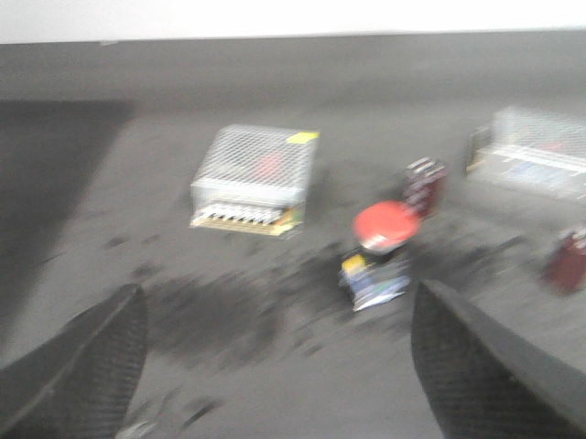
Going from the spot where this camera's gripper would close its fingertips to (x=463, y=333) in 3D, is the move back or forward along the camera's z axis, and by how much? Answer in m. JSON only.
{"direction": "back", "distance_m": 0.025}

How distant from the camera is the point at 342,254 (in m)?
0.41

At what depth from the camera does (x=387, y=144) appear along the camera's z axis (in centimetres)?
55.3

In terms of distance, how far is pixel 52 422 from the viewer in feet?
0.24

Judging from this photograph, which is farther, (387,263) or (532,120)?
(532,120)

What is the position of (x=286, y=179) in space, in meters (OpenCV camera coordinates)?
(0.003, -0.019, 0.429)

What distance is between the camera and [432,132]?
576 mm

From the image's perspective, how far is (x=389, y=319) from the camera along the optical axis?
352 millimetres

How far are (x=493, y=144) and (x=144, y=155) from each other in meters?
0.39

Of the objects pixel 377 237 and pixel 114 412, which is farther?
pixel 377 237

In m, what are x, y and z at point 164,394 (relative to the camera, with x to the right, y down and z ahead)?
(-0.079, 0.131, 0.303)

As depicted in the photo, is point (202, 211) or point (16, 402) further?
point (202, 211)

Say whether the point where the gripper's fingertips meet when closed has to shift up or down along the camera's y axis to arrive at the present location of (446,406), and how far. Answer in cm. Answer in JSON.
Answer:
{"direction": "down", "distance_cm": 1.8}

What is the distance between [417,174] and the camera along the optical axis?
419 mm

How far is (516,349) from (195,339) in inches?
11.19

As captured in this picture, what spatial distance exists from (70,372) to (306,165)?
1.244 feet

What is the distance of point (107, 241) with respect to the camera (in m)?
0.41

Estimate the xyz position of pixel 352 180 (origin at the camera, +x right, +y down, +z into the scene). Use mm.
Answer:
(76, -20, 493)

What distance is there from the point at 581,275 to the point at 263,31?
665mm

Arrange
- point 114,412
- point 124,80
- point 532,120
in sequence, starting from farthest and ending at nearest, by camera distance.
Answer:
point 124,80 → point 532,120 → point 114,412

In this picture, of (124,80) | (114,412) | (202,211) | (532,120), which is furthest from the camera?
(124,80)

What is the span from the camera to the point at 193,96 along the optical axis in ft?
2.11

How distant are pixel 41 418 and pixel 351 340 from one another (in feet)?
0.95

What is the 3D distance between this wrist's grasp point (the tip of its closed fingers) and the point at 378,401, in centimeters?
21.8

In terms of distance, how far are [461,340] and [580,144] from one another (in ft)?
1.60

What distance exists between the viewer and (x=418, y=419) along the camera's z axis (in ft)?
0.96

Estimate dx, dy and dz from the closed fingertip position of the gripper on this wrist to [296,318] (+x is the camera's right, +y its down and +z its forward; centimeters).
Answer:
(1.0, 6.3, 23.1)
